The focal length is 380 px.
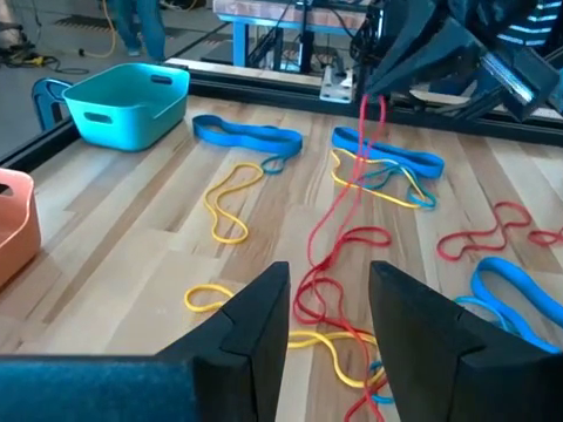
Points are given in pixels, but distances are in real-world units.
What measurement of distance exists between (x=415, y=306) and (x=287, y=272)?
0.034m

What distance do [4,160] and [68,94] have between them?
104 mm

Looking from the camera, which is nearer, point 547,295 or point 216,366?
point 216,366

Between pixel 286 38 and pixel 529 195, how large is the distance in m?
2.701

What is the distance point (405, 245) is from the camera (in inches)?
13.85

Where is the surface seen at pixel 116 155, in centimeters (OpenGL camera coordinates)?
(-19.2, 6.5, -45.2)

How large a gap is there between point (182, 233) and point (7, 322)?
0.139 meters

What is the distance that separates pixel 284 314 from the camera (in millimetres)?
88

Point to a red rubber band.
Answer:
(330, 260)

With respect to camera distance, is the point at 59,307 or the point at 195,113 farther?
the point at 195,113

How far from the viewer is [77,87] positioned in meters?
0.464

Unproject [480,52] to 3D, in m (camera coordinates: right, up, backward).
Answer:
(0.148, 0.118, -0.274)

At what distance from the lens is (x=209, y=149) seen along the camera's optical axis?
479 mm

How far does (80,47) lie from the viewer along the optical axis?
12.129 feet

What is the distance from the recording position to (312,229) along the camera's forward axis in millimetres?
364

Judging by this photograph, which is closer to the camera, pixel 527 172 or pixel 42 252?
pixel 42 252

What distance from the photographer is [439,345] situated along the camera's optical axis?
0.064m

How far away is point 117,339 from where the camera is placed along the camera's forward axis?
256 mm
